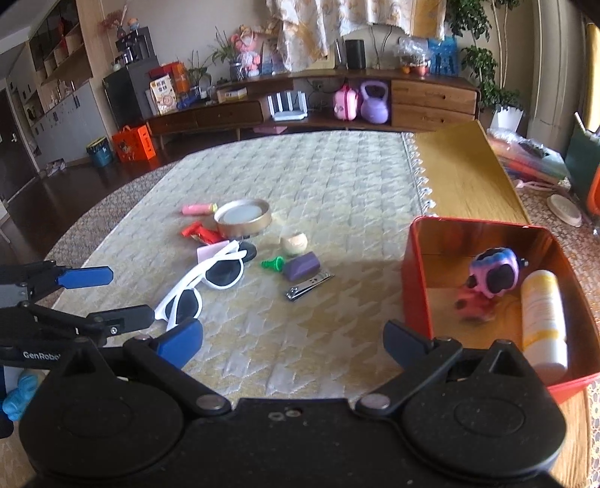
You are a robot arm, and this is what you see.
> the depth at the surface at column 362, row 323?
0.250 m
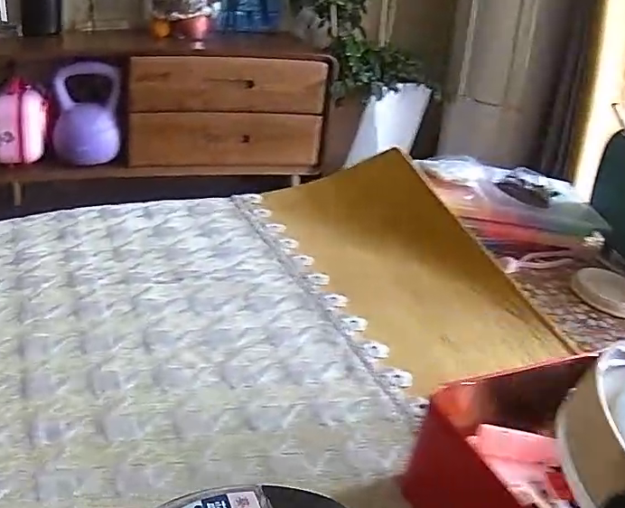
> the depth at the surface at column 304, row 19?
1.899 m
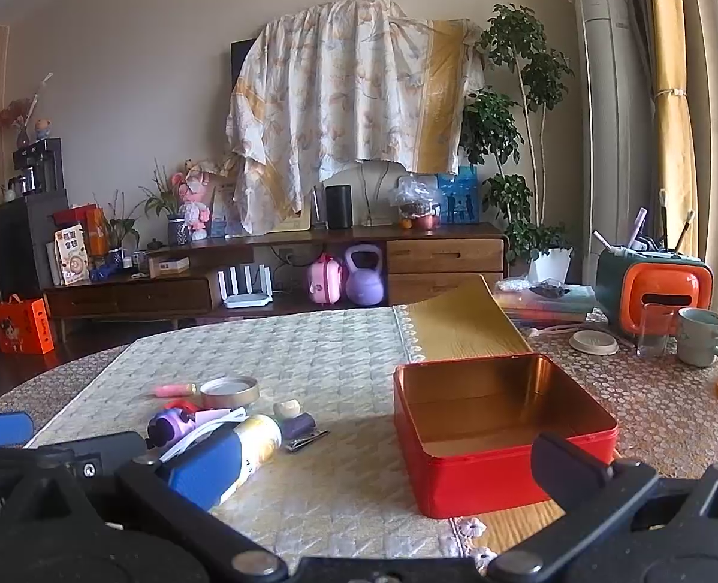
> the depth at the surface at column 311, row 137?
2.014 m
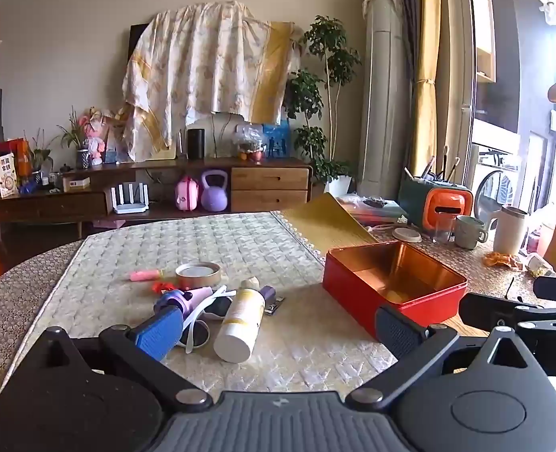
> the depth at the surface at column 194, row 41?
1.675 m
